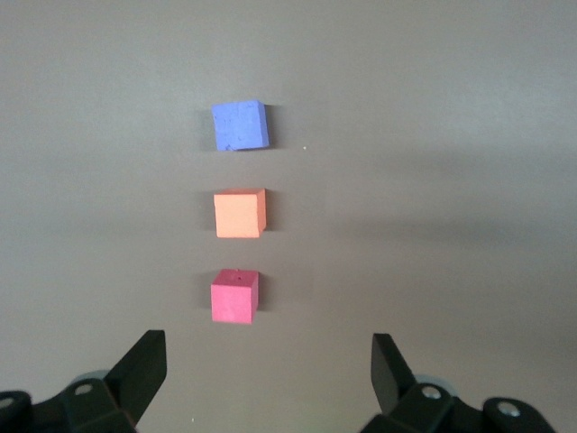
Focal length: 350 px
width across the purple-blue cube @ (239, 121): 6.6 centimetres
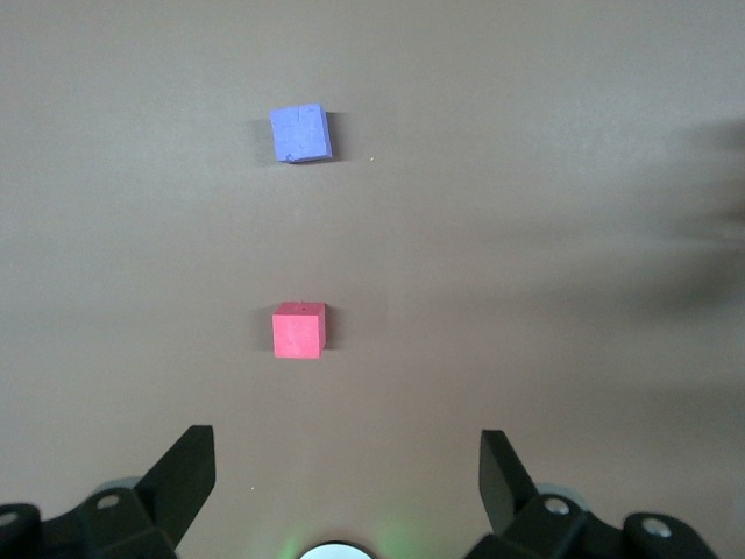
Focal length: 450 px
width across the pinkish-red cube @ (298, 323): 6.4 centimetres
